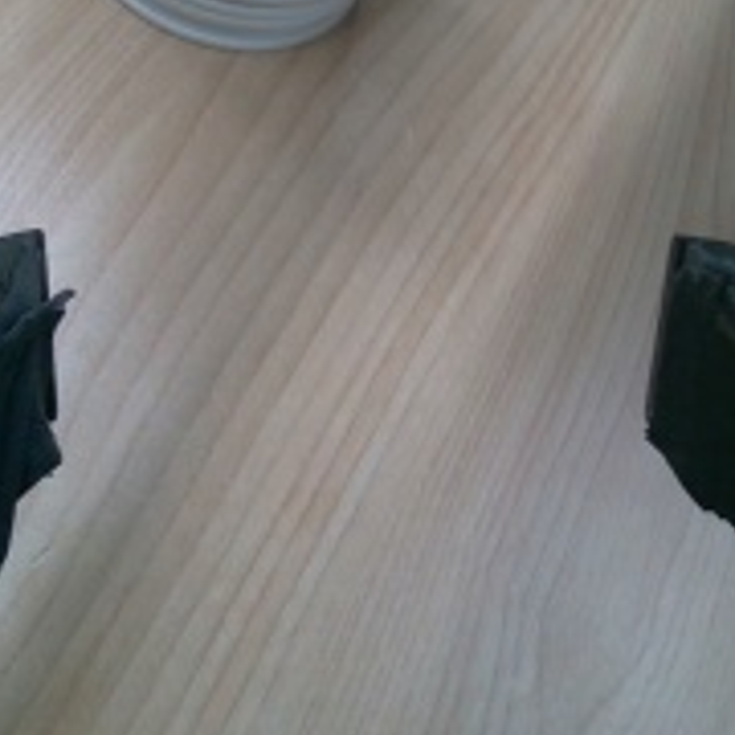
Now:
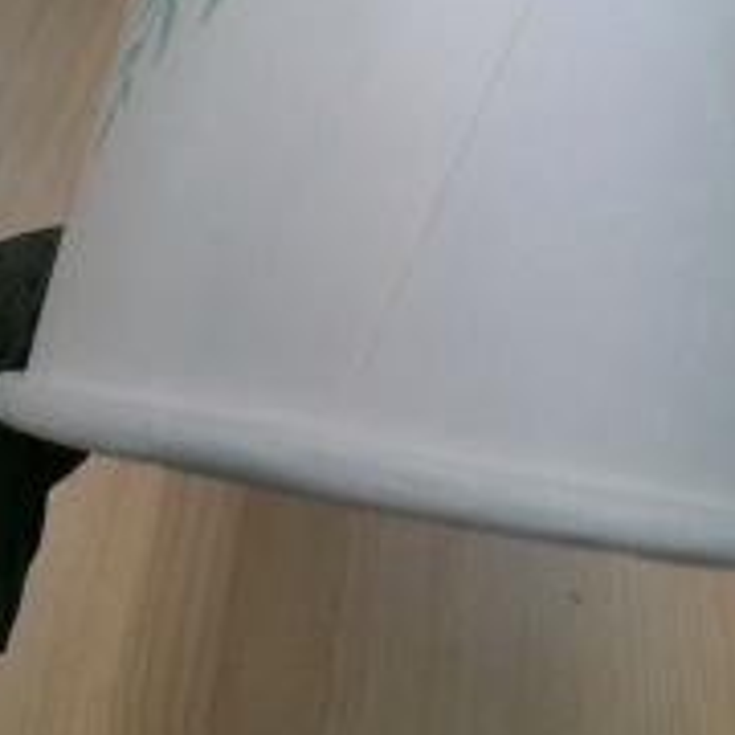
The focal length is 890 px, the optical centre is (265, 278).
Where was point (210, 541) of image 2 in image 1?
[571, 458]
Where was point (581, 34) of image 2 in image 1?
out of view
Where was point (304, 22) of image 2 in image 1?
out of view
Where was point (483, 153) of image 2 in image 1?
out of view
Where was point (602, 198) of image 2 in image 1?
out of view
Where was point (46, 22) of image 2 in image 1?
out of view
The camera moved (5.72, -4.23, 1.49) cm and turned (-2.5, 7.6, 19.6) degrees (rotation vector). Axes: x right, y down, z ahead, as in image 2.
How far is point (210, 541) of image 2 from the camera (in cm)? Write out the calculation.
In image 1: (571, 458)
Lens distortion: small
With the camera's turn undone = (571, 458) rotated by (2.5, -7.6, -19.6) degrees = (479, 324)
Shift in x = 479 − 210 = 269 px
Pixels from centre = 479 − 265 = 214 px
Depth = (focal length × move right − pixels from centre × move ahead) / shift = (890 × 5.72 − 214 × 1.49) / 269 = (5090.8 − 318.86) / 269 = 4771.94 / 269 = 17.7 cm
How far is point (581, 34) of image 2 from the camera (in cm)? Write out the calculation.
In image 1: out of view, so can't triangulate
Depth by eye ≈ 5.7 cm
